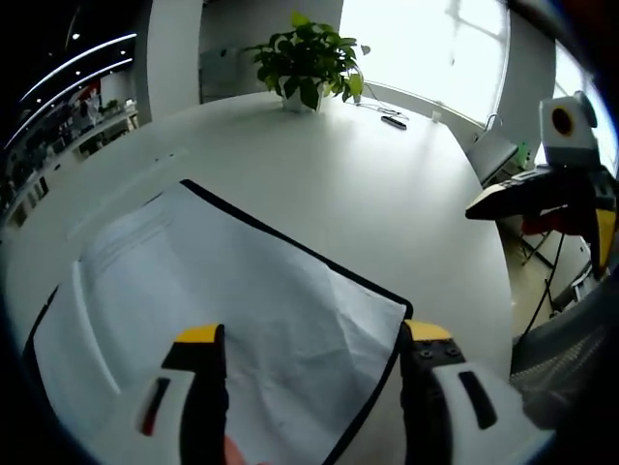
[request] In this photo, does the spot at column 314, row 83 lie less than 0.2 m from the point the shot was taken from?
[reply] no
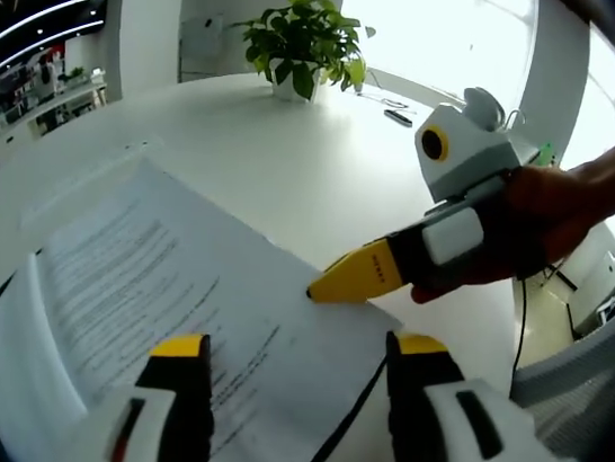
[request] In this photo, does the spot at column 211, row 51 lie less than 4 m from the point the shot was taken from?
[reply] yes
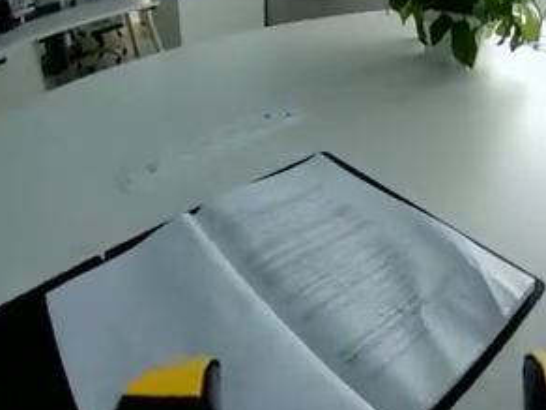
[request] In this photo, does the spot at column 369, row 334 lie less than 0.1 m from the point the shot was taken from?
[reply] no
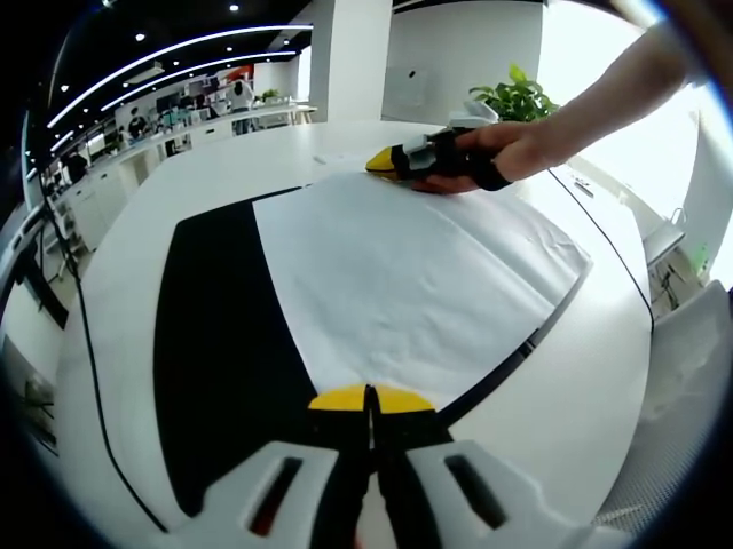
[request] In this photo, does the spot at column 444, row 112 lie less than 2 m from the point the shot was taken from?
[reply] no
